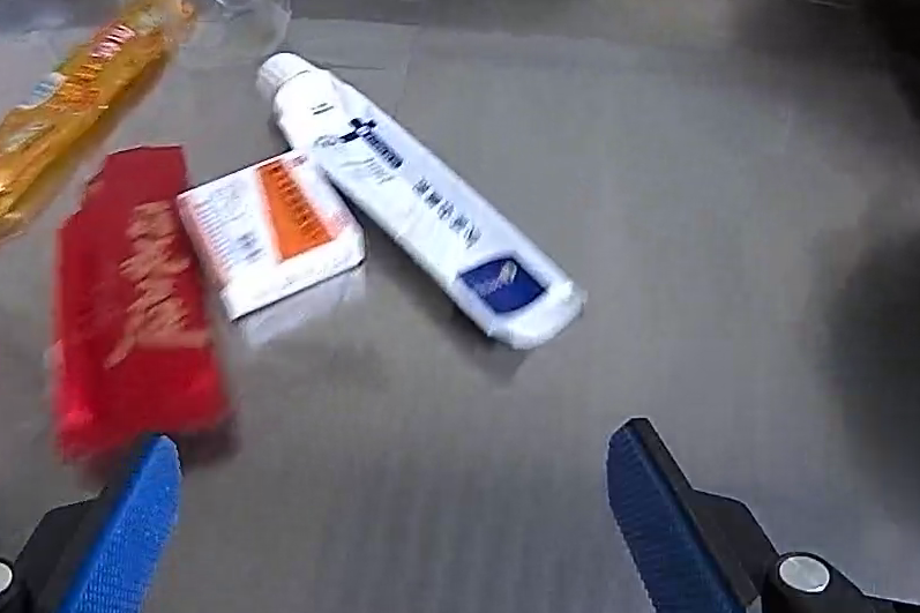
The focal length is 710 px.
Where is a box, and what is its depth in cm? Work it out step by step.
Location: (269, 229)
Edge pixels: (200, 261), (340, 199)
Size in pixels = √((340 - 200)² + (261 - 199)²) = 153 px
Real size ≈ 5.2 cm
Distance from the camera = focal length × real size / size in pixels = 710 × 5.2 / 153 = 24.1 cm
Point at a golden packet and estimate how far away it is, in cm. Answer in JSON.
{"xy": [66, 126], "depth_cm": 30.2}
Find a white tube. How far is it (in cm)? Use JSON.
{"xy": [412, 194], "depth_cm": 26.1}
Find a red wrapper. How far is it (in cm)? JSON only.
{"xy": [134, 298], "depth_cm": 22.6}
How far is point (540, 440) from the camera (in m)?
0.201
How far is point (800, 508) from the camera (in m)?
0.176
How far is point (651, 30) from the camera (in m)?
0.349
